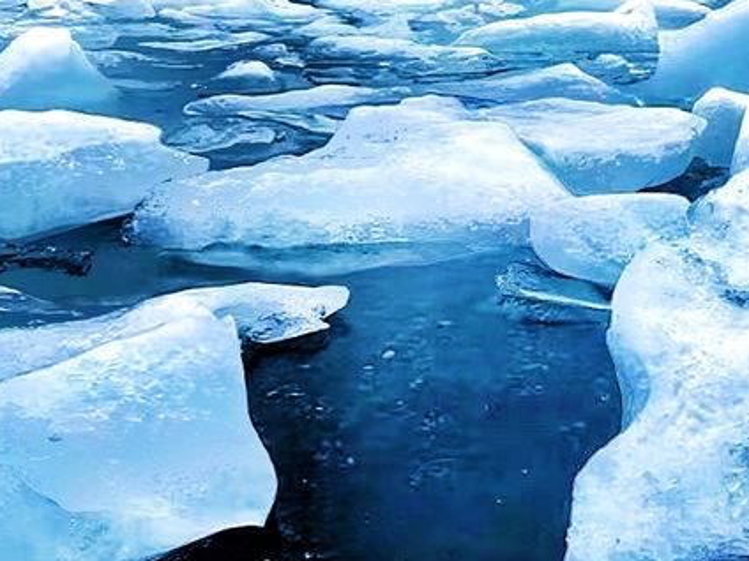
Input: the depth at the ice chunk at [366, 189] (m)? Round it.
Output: 4.58 m
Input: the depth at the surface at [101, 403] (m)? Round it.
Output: 2.80 m
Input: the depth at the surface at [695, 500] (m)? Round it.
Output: 2.64 m
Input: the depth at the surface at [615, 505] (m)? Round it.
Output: 2.62 m
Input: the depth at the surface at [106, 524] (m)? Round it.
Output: 2.62 m
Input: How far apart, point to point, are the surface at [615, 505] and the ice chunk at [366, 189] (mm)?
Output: 2235 mm
